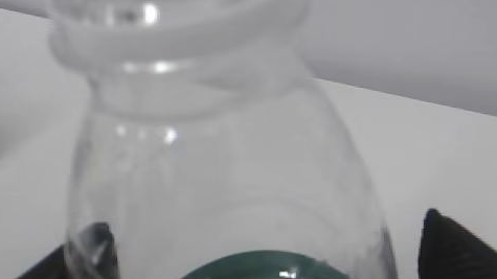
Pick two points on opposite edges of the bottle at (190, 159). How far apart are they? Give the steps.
Real span ≈ 17.1 cm
Opposite edges: (73, 171), (351, 143)
Span in the image = √((351 − 73)² + (171 − 143)²) = 279 px
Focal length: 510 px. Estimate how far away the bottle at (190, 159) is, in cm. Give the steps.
Depth = focal length × real span / span in the image = 510 × 17.1 / 279 = 31.3 cm
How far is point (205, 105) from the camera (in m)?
0.366
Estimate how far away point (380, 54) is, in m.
0.366
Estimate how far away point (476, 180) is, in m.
0.263
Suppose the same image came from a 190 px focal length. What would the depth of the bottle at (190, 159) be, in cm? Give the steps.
Depth = focal length × real span / span in the image = 190 × 17.1 / 279 = 11.6 cm
